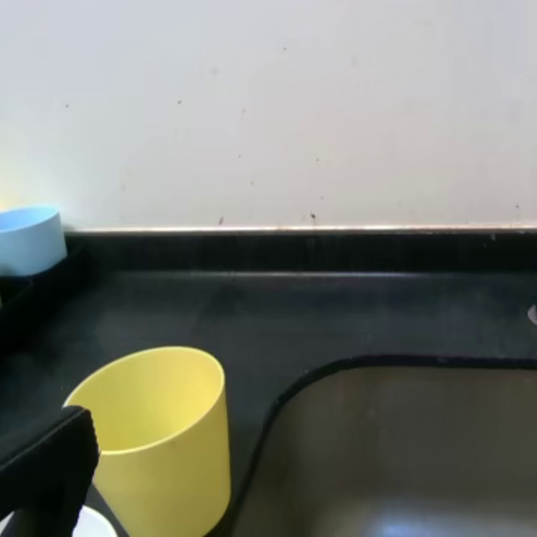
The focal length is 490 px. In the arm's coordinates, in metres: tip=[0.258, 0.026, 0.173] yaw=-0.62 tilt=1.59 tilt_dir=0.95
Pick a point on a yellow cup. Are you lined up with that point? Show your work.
Yellow cup: at (157, 425)
Spot straight below the gripper: below the picture
Offset right in the picture ~ -0.110 m
Offset up in the picture ~ 0.128 m
Picture right, in the arm's axes = (cos(yaw), sin(yaw)) = (cos(-0.62), sin(-0.62)) = (0.814, -0.581)
Picture up, in the arm's axes = (-sin(yaw), cos(yaw)) = (0.581, 0.814)
Move = offset right * picture right + offset up * picture up = -0.110 * (0.814, -0.581) + 0.128 * (0.581, 0.814) = (-0.015, 0.168) m
New position = tip + move = (0.258, 0.026) + (-0.015, 0.168) = (0.243, 0.194) m
Distance to move = sqrt((-0.015)**2 + 0.168**2) = 0.169 m
Lined up (within 0.02 m)? 0.169 >= 0.02, so no
